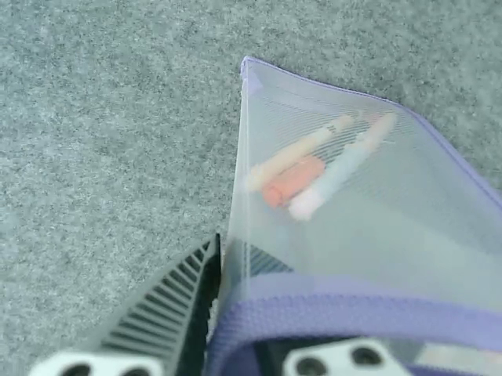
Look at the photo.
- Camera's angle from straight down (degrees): 6 deg
